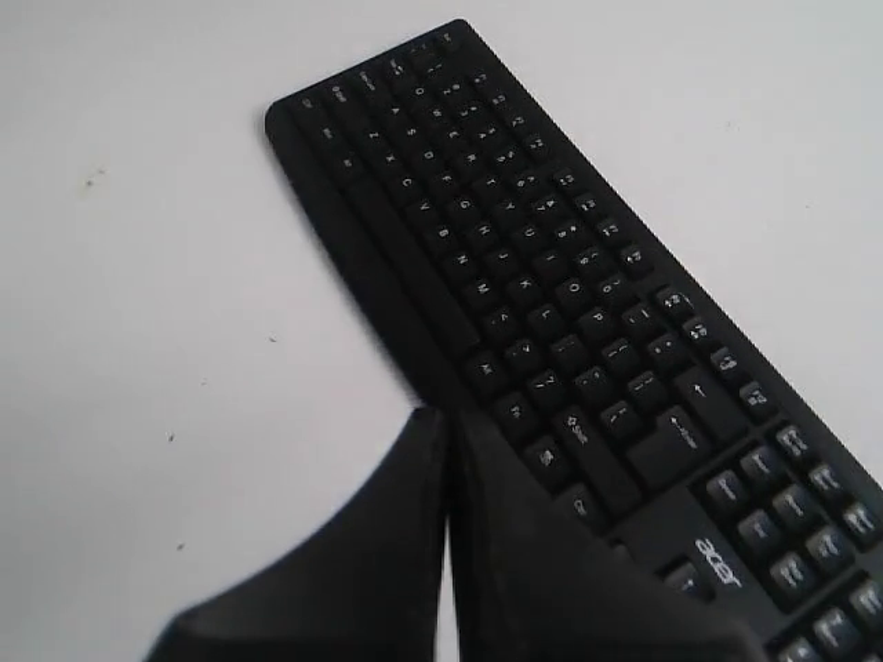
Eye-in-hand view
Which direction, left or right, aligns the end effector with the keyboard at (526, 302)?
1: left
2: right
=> 2: right
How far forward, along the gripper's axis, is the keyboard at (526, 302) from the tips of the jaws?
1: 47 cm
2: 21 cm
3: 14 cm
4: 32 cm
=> 2: 21 cm
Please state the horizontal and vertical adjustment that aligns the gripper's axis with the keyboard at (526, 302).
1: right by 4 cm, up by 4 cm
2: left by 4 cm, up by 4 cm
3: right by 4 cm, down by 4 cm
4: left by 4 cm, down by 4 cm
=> 3: right by 4 cm, down by 4 cm
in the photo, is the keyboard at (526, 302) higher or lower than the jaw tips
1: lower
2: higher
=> 2: higher
